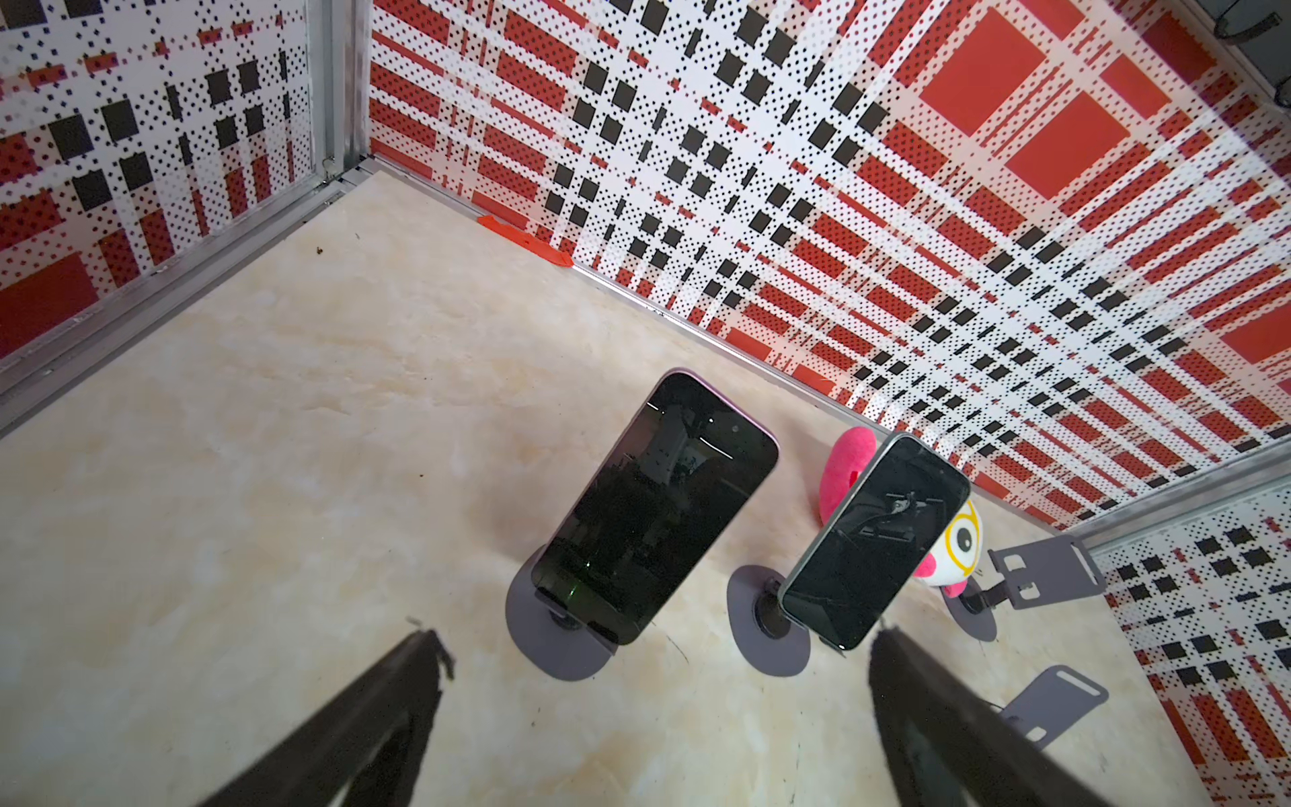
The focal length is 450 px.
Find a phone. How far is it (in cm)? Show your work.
Pixel: (692, 458)
Edges: (569, 614), (732, 404)
Span in the image = sqrt((732 - 569)^2 + (614 - 404)^2) = 266 px
True span: about 14.6 cm
Depth = focal length * true span / span in the image = 450 * 14.6 / 266 = 24.7 cm
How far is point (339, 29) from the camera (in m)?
0.410
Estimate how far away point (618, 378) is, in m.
0.466
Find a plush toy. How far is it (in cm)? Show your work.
Pixel: (948, 564)
Edges: (935, 586), (980, 521)
Span in the image = sqrt((980 - 935)^2 + (586 - 521)^2) = 79 px
True span: about 7.9 cm
Depth = focal length * true span / span in the image = 450 * 7.9 / 79 = 45.0 cm
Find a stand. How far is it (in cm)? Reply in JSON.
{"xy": [567, 651], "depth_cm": 29.9}
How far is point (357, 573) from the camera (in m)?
0.270
